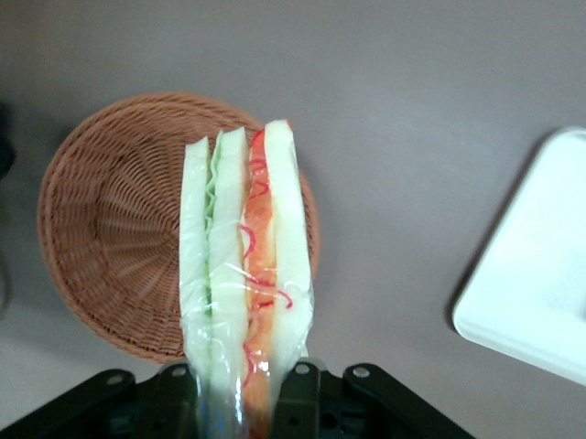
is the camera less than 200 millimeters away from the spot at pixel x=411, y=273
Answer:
no
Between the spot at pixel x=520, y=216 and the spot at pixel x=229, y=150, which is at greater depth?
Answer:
the spot at pixel x=520, y=216
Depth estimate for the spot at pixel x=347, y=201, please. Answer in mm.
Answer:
408 millimeters
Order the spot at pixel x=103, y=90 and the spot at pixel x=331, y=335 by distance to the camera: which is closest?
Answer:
the spot at pixel x=103, y=90
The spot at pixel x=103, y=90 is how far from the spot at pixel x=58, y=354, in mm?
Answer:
344 millimeters
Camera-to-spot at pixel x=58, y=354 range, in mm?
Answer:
465 millimeters
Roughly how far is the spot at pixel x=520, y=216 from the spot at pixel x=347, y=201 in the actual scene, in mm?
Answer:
199 millimeters
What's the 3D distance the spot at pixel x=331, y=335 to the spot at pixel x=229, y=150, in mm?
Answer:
351 millimeters
